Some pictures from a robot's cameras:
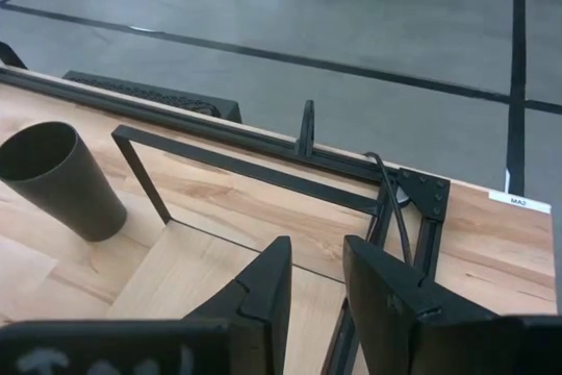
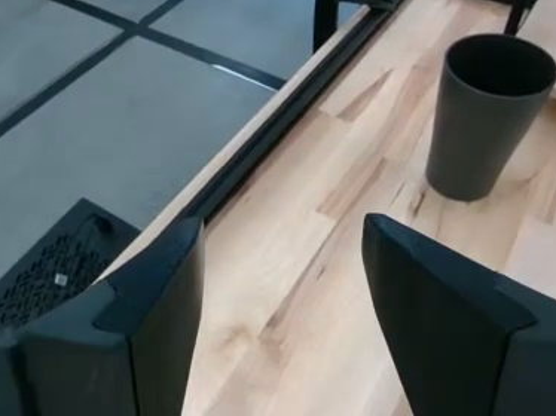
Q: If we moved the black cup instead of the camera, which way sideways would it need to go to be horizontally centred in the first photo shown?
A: right
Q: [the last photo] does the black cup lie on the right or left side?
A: right
